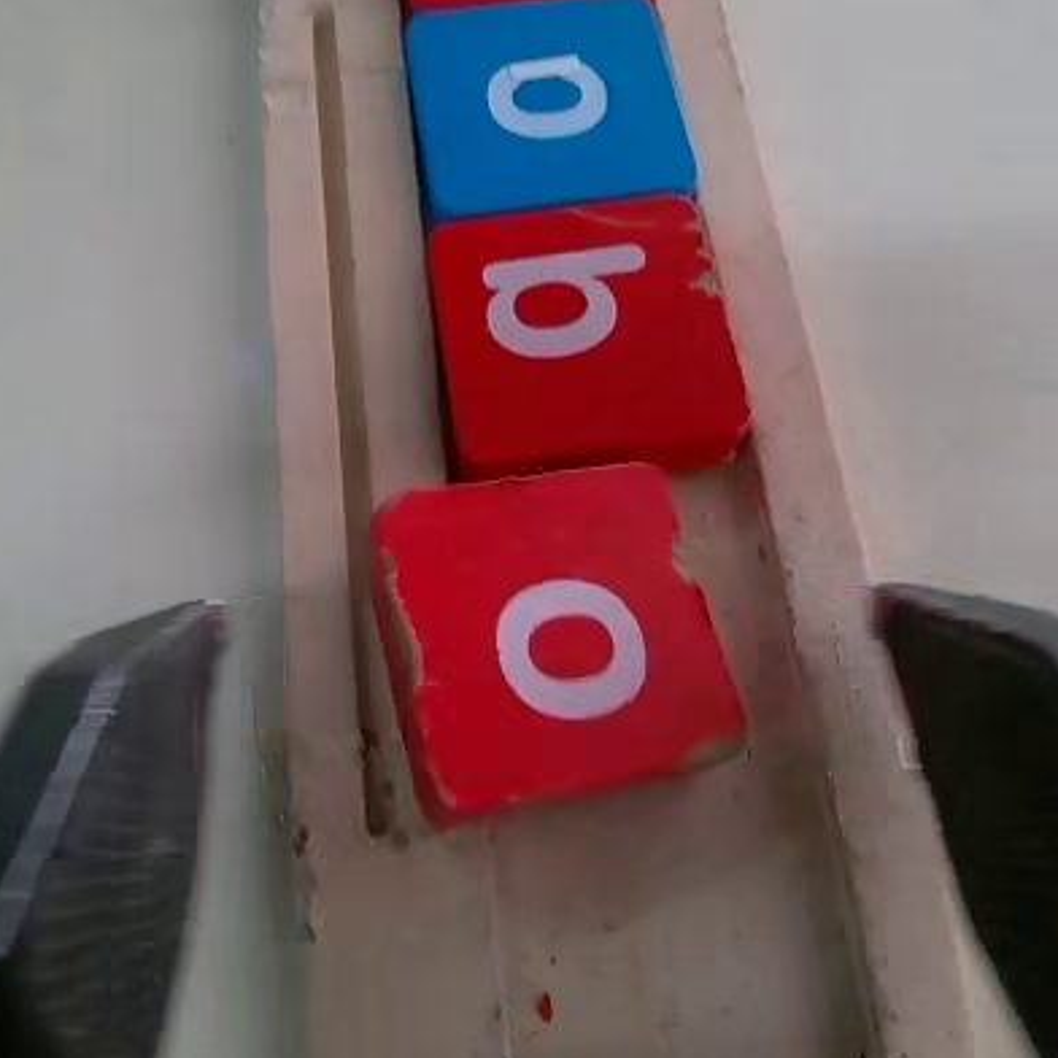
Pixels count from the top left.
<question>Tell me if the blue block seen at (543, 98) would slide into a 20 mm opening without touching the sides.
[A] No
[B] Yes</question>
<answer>A</answer>
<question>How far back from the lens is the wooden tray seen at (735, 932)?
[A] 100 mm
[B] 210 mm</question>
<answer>A</answer>
